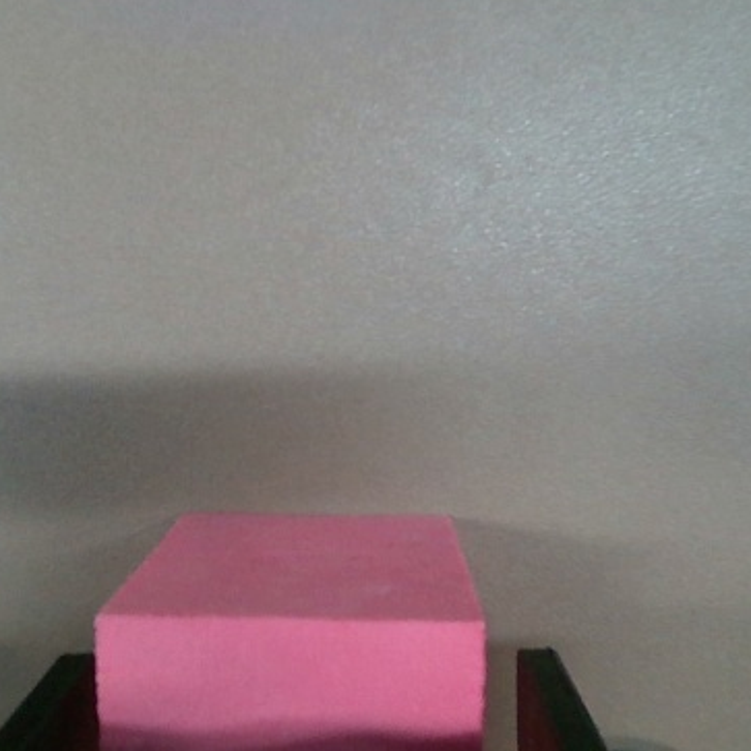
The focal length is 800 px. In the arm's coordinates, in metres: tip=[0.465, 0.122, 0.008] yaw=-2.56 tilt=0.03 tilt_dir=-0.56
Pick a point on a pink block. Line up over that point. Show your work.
Pink block: pixel (290, 663)
Going straight down, the gripper lands at: (310, 669)
Error right in the picture ~ 0.001 m
Error up in the picture ~ 0.023 m
Picture right, in the arm's axes = (cos(yaw), sin(yaw)) = (cos(-2.56), sin(-2.56)) = (-0.836, -0.549)
Picture up, in the arm's axes = (-sin(yaw), cos(yaw)) = (0.549, -0.836)
Move = error right * picture right + error up * picture up = 0.001 * (-0.836, -0.549) + 0.023 * (0.549, -0.836) = (0.012, -0.020) m
New position = tip + move = (0.465, 0.122) + (0.012, -0.020) = (0.477, 0.102) m
Length of the move = sqrt(0.012**2 + (-0.020)**2) = 0.023 m
Lined up before moving (within 0.02 m)? 0.023 >= 0.02, so no
